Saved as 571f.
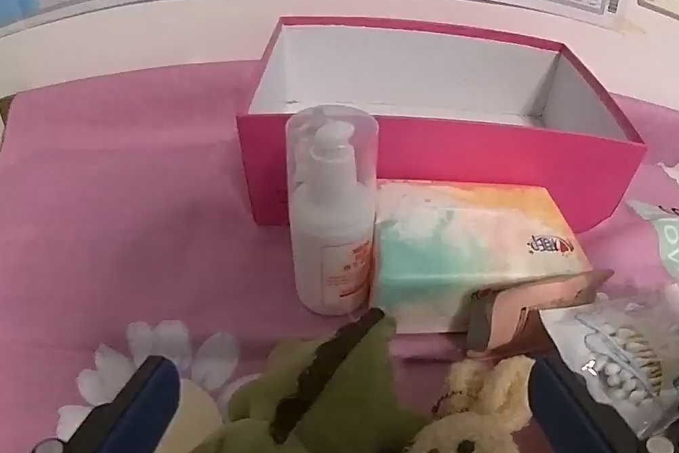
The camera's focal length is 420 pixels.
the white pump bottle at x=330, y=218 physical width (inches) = 1.7
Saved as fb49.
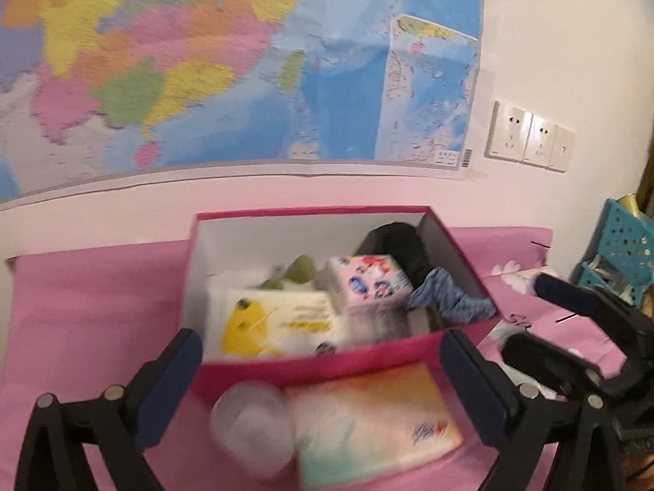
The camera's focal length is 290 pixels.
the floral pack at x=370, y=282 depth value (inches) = 9.8
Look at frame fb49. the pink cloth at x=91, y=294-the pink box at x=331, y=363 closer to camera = pink box
